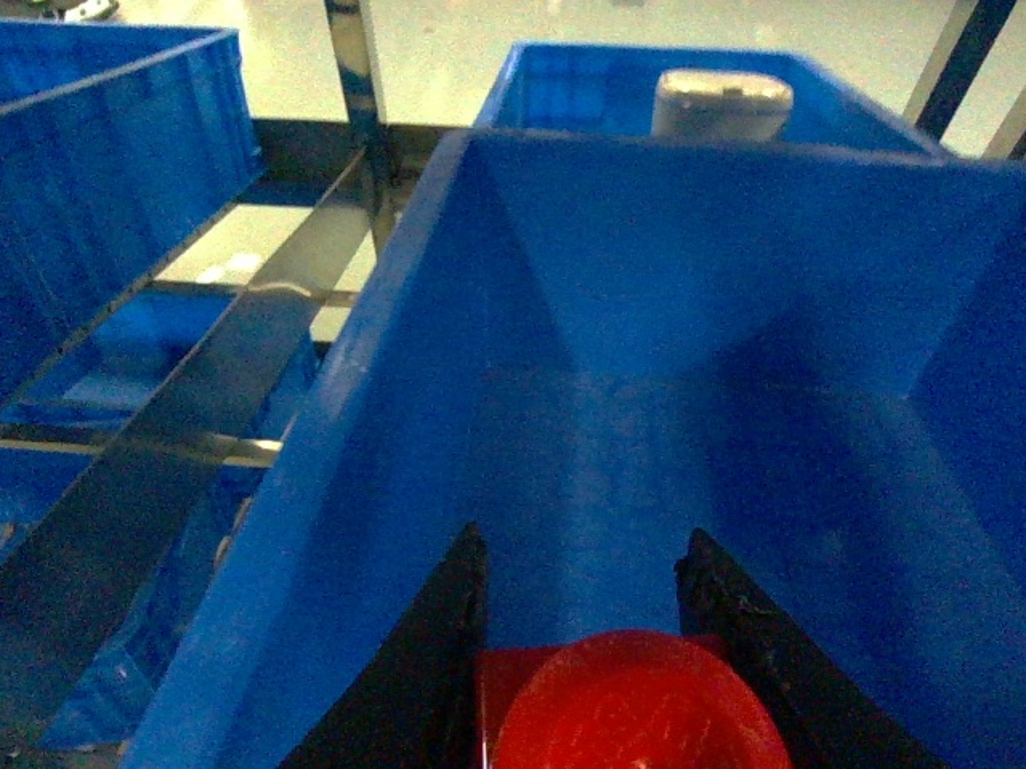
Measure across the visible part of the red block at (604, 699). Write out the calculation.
Physical size ≈ 3.1 cm
Edges: (476, 699), (759, 699)
Size in pixels = 759 − 476 = 283 px
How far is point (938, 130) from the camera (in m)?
0.717
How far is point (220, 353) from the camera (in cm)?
45.1
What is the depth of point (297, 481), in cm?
16.9
